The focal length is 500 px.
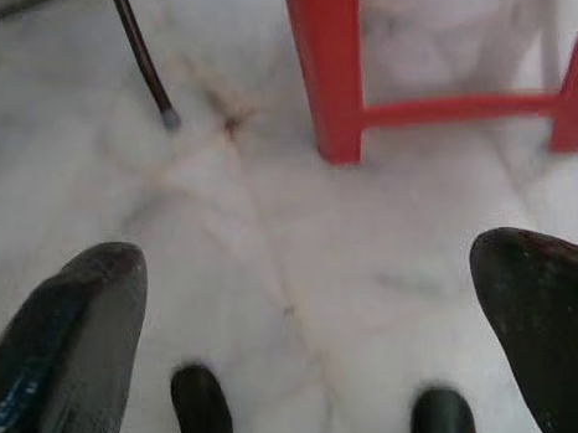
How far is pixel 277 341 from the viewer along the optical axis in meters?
0.660

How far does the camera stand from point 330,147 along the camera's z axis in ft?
2.130

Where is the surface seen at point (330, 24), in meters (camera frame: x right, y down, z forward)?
(0.036, -0.168, 0.446)

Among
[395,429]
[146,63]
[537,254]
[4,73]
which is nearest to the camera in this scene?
[537,254]

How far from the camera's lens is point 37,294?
6.9cm

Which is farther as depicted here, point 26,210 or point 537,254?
point 26,210

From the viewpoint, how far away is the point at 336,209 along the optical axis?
2.234 ft

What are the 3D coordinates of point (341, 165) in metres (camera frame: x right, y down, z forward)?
(0.071, -0.069, 0.695)

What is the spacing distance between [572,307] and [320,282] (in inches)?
23.41

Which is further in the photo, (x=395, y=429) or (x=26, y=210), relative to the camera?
(x=26, y=210)

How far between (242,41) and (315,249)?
0.364 metres

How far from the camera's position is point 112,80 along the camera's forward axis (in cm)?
85.0

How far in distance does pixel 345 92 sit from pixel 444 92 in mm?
214

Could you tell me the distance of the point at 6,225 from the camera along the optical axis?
84.0 centimetres

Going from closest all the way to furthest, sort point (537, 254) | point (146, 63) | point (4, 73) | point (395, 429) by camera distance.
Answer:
point (537, 254) → point (395, 429) → point (146, 63) → point (4, 73)

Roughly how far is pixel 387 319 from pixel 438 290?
71 mm

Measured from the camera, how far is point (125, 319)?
0.275 ft

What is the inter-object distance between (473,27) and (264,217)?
0.384 m

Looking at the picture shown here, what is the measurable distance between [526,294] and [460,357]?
1.843 feet

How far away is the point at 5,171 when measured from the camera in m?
0.865

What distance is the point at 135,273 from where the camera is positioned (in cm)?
9.0

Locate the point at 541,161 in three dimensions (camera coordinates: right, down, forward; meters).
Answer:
(0.309, -0.066, 0.634)

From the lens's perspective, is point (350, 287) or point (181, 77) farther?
point (181, 77)
